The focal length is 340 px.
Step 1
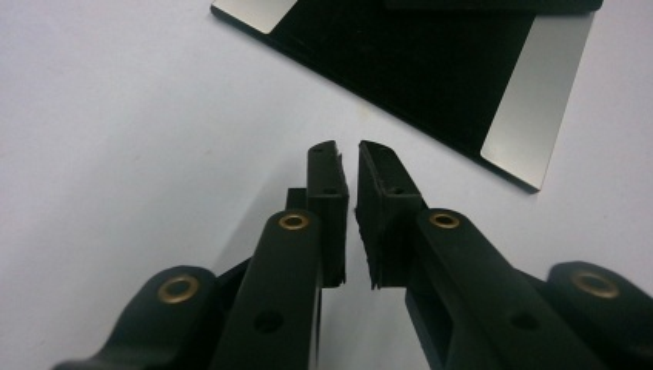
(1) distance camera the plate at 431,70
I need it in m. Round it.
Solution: 0.16 metres
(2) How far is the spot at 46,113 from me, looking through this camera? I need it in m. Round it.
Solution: 0.12 metres
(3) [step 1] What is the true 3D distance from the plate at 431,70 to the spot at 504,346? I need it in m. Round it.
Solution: 0.14 metres
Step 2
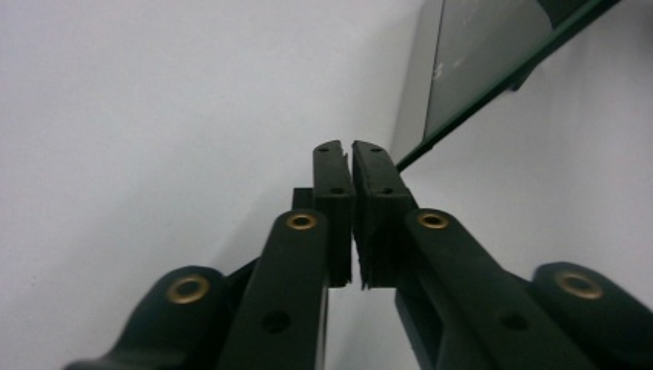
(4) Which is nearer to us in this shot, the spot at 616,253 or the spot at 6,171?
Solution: the spot at 6,171
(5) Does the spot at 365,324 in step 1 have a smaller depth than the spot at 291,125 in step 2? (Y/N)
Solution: Y
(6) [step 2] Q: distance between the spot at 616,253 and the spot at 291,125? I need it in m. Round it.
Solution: 0.18 metres
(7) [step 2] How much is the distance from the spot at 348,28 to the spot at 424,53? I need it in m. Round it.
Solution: 0.05 metres
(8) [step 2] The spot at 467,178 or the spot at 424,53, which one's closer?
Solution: the spot at 467,178
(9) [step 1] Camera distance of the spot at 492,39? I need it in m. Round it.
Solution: 0.17 metres
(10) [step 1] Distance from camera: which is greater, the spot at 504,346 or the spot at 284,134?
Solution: the spot at 284,134
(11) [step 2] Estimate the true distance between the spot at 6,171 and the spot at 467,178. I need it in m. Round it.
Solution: 0.21 metres
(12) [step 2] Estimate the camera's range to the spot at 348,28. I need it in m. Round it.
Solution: 0.23 metres
